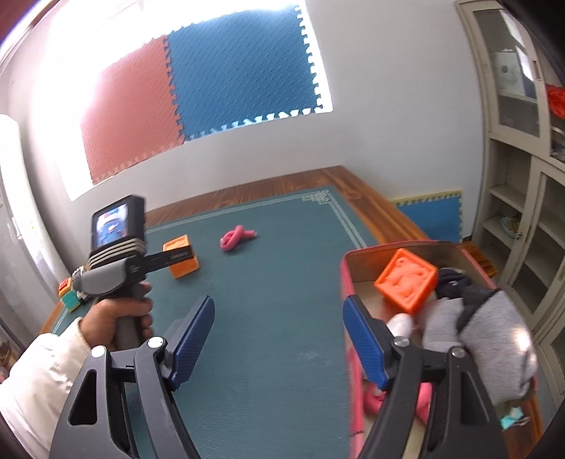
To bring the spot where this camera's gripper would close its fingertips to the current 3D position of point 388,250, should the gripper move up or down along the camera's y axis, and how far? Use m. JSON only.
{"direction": "up", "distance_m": 0.024}

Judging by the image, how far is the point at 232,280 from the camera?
355 mm

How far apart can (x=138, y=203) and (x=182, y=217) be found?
47.6 cm

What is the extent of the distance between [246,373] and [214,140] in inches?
31.20

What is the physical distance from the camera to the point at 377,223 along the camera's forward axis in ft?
1.356

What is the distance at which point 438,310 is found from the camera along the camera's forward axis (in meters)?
0.170

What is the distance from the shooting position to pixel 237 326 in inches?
10.75

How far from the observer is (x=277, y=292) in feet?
1.029

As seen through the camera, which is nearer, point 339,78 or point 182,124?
point 339,78

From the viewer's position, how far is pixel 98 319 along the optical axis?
0.522ft

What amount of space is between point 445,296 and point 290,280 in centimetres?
22.4

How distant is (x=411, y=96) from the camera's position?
0.650 m

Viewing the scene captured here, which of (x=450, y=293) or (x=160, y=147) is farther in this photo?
(x=160, y=147)

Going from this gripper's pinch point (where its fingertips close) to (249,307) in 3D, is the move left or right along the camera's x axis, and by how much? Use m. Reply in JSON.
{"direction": "left", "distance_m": 0.042}

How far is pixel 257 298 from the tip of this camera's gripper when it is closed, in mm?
189

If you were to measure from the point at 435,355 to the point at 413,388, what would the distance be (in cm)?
2.8

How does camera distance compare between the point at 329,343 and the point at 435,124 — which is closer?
the point at 329,343

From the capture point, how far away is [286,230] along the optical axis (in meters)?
0.459

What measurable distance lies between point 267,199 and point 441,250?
0.486 metres

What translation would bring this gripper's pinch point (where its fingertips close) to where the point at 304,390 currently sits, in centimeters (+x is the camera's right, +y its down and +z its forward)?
(2.6, 11.6, 5.3)

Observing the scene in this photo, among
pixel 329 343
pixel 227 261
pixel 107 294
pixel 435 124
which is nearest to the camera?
pixel 107 294

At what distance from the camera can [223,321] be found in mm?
283

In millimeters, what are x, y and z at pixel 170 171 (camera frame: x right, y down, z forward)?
(-453, -290, 802)

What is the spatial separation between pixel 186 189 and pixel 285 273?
0.695m

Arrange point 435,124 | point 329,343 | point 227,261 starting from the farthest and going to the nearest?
point 435,124 → point 227,261 → point 329,343

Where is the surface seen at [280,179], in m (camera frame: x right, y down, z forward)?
(0.012, -0.231, 0.796)

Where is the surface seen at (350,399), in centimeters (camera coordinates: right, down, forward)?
(7.1, 15.4, 16.0)
